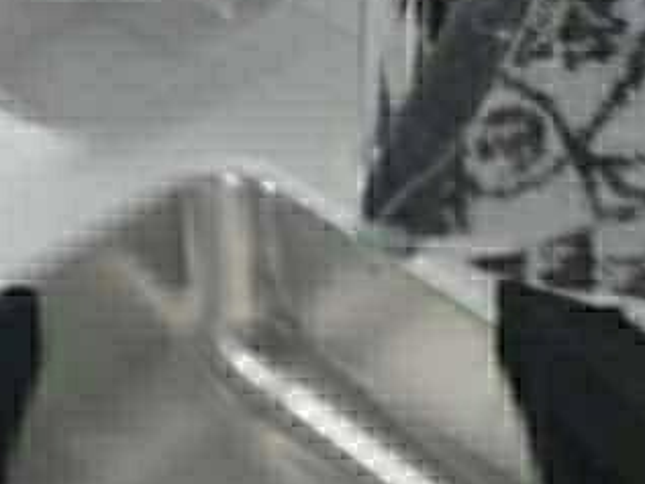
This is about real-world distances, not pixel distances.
The straight-line distance between pixel x=262, y=84 and pixel x=372, y=329 is 15.8 centimeters.
As the crow flies, pixel x=399, y=427 to pixel x=129, y=174 is 16.7 centimeters.
The distance from pixel x=264, y=211 to pixel x=594, y=66 is 28.7 centimeters.
Relative to the camera, pixel x=594, y=66 sits at a depth of 28.4 centimeters.
Pixel x=366, y=395 is at a depth of 51.8 centimeters.
